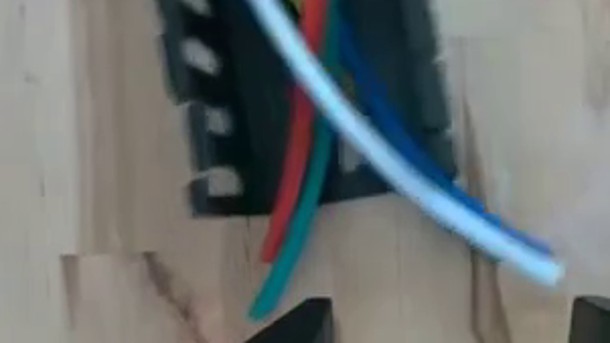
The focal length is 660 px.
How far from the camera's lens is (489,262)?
0.522ft

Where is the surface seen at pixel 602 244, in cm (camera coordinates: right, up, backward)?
(7.4, -1.8, -15.3)

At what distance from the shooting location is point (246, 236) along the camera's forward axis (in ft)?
0.56

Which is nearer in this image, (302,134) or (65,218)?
(302,134)

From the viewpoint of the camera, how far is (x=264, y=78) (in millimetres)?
162

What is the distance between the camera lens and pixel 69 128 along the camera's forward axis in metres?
0.18

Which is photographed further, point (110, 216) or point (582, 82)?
point (110, 216)

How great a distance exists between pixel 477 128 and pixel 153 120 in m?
0.08

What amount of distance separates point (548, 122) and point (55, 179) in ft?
0.42

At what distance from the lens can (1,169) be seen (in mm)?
187

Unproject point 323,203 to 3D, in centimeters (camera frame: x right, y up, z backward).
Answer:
(0.5, -0.8, -16.8)

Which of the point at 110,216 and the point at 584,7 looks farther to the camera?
the point at 110,216

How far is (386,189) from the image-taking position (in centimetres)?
16.3

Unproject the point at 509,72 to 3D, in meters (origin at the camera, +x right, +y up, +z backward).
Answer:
(0.051, 0.025, -0.160)

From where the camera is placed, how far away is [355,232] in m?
0.17

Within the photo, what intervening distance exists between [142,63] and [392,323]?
94mm

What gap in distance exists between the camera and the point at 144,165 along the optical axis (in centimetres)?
17.9

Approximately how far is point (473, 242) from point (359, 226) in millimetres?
29

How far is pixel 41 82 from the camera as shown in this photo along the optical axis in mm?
186

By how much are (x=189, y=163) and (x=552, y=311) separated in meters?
0.10
